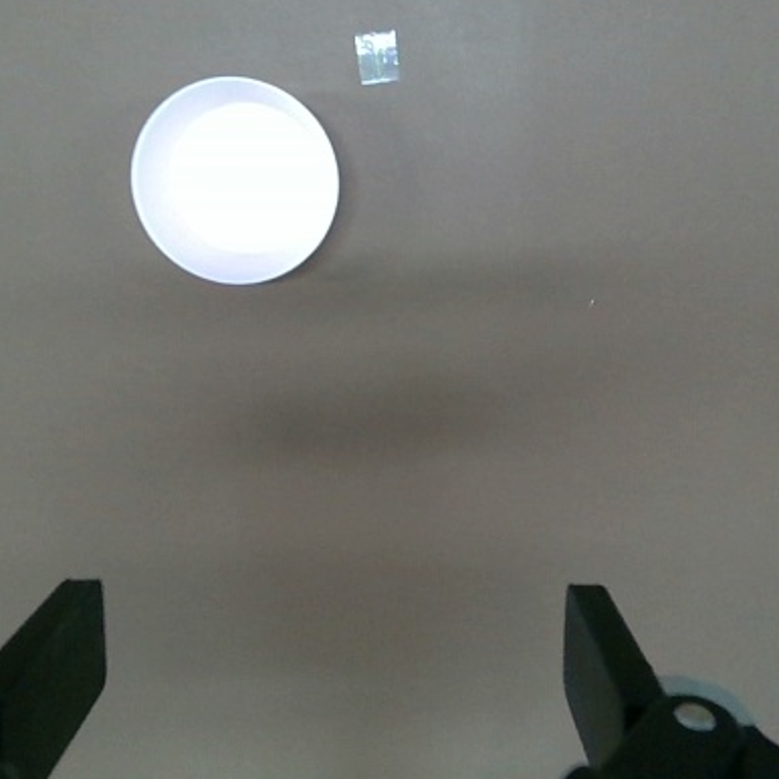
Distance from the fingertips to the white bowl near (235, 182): 36.3 cm.
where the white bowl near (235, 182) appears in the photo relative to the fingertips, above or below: Above.
